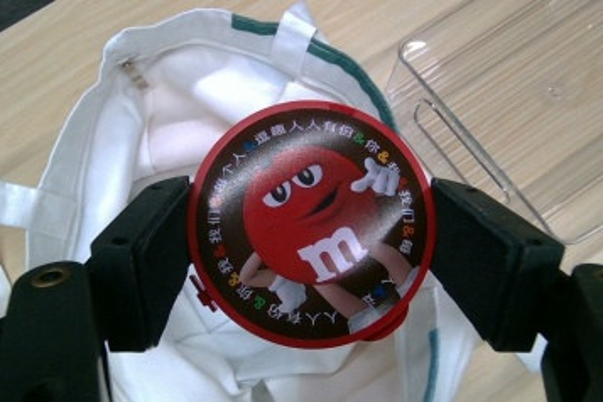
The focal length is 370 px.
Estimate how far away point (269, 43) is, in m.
0.250
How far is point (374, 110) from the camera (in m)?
0.231
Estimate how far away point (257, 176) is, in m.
0.084
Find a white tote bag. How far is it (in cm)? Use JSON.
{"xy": [196, 70], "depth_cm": 27.5}
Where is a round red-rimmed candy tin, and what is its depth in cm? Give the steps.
Position in the image: (311, 206)
Opposite edges: (188, 224), (433, 224)
Apparent span = 433 - 188 = 245 px
Actual span ≈ 5.8 cm
Distance from the camera = focal length · actual span / apparent span = 370 · 5.8 / 245 = 8.8 cm
